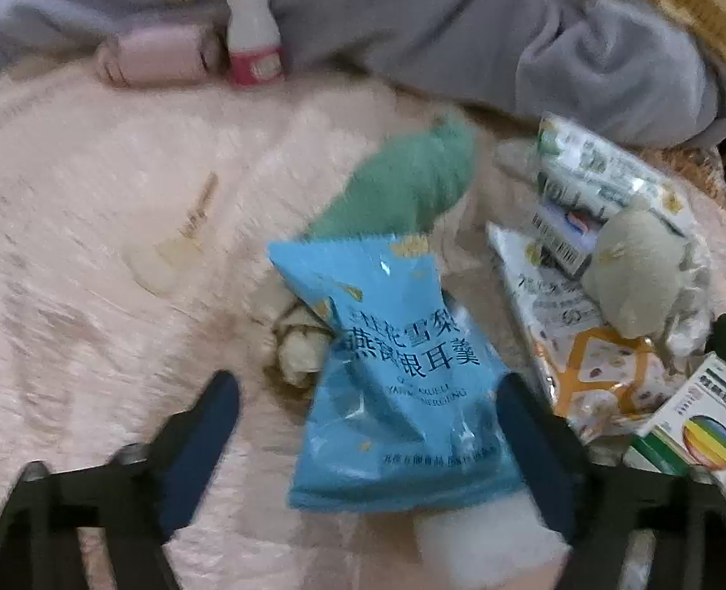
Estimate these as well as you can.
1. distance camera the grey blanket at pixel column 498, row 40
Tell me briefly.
The grey blanket at pixel column 498, row 40 sits about 232 mm away.
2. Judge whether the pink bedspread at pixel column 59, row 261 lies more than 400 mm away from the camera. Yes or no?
no
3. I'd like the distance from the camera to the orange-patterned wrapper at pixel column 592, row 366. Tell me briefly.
Looks like 145 mm.
